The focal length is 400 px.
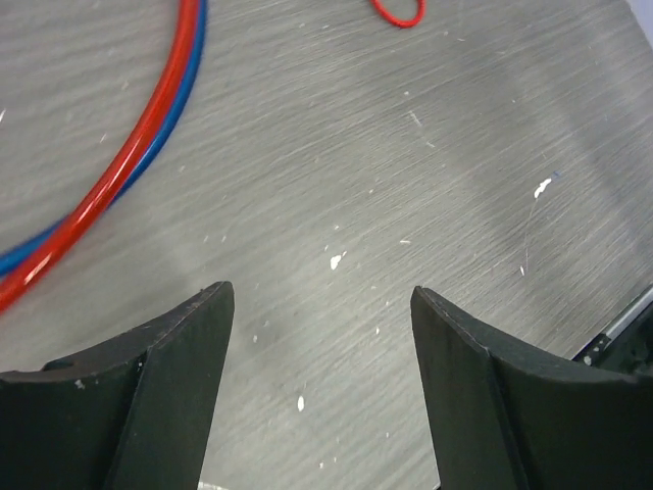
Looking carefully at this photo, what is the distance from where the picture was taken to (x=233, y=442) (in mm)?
265

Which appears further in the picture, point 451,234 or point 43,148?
point 451,234

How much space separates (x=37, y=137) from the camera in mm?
257

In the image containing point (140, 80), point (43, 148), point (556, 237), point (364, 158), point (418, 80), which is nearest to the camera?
point (43, 148)

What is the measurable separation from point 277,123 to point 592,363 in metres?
0.36

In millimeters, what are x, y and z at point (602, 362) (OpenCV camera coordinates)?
(258, 109, 370)

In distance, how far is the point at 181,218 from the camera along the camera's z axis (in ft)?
0.91

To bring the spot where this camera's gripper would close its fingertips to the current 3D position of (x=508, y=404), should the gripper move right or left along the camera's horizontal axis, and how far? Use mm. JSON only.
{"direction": "right", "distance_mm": 35}

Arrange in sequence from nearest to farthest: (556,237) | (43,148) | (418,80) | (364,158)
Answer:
(43,148) → (364,158) → (418,80) → (556,237)

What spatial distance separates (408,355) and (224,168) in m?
0.20

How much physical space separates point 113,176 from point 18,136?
0.231ft

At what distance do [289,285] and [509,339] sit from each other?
214 mm

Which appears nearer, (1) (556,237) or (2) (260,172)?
(2) (260,172)

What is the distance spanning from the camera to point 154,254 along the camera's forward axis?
0.881ft

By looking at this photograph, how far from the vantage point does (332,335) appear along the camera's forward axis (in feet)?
0.98

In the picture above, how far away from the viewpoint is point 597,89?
1.470 ft

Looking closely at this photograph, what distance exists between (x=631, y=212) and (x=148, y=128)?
19.03 inches

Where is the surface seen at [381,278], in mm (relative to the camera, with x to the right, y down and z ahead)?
(43, 25, 321)

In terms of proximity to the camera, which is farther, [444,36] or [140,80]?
[444,36]

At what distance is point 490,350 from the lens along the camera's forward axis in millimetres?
85

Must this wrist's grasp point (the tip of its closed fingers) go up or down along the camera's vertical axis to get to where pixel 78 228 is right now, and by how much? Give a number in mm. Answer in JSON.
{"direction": "up", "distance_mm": 28}

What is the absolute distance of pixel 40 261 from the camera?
0.23 meters

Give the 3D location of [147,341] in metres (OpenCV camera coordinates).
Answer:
(-0.040, 0.021, 0.089)

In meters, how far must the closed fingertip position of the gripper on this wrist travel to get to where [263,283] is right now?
0.15

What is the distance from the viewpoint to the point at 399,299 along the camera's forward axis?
32.3 cm

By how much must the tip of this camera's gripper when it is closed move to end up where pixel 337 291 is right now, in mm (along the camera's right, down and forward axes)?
(10, 17, 157)

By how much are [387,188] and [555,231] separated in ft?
0.61
